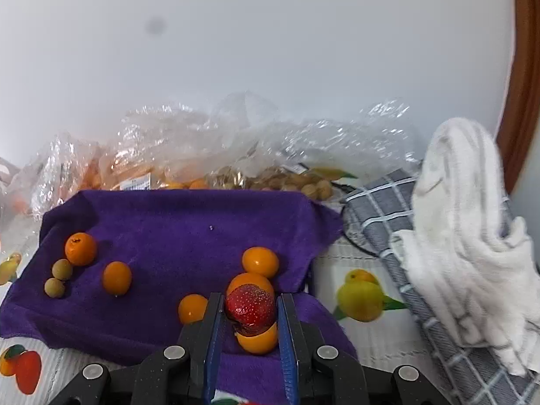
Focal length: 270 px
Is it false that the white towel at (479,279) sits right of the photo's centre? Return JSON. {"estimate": "no"}
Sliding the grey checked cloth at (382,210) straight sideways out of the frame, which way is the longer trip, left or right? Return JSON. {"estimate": "left"}
